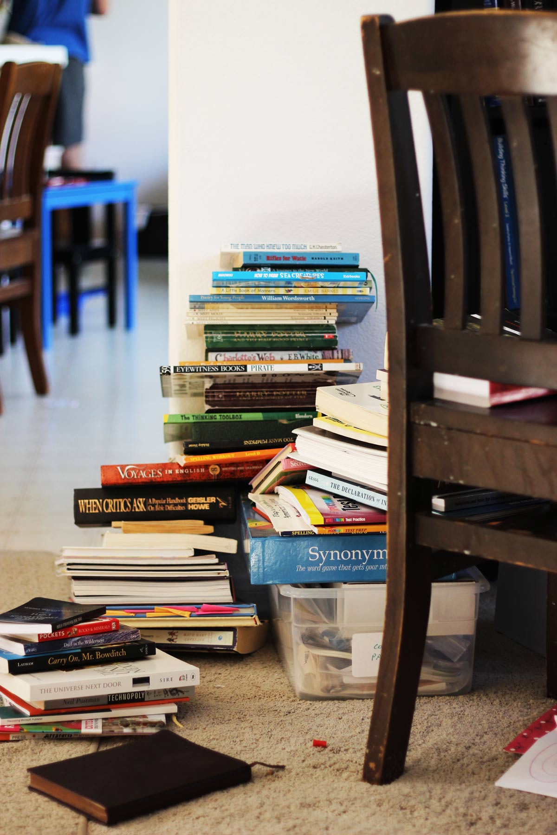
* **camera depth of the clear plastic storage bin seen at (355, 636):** 180 centimeters
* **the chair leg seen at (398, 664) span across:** 4 centimeters
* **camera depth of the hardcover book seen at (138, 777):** 158 centimeters
